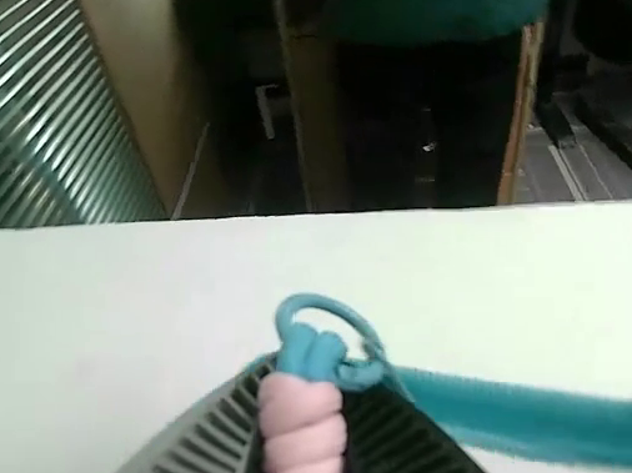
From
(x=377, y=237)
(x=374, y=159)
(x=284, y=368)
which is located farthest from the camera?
(x=374, y=159)

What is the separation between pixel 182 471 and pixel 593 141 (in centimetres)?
207.7

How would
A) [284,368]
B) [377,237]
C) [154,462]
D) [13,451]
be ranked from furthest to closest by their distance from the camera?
[377,237], [13,451], [284,368], [154,462]

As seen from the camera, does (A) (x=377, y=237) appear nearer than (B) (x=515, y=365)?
No

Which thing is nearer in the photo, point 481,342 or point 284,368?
point 284,368

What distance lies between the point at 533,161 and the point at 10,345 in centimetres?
174.2

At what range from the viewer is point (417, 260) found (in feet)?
1.55

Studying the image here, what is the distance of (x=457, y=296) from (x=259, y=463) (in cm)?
35.9

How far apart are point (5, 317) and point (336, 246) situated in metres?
0.28

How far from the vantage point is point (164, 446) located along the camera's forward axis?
0.09 metres

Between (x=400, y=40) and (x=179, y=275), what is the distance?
1.891 ft

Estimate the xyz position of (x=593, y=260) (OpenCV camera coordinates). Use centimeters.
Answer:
(22.7, 1.9, 45.4)

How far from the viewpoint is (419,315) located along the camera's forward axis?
0.42 m

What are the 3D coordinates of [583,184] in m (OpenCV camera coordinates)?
(0.829, -0.162, 1.724)

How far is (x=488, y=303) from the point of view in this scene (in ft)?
1.40

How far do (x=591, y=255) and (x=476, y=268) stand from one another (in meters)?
0.10

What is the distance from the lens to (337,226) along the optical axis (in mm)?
516

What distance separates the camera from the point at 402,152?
1.09 m

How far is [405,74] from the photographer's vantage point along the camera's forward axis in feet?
3.18

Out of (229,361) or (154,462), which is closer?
(154,462)

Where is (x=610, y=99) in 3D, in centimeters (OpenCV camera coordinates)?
(108.4, -50.6, 205.3)

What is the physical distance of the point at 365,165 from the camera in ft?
3.67

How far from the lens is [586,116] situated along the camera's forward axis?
78.33 inches
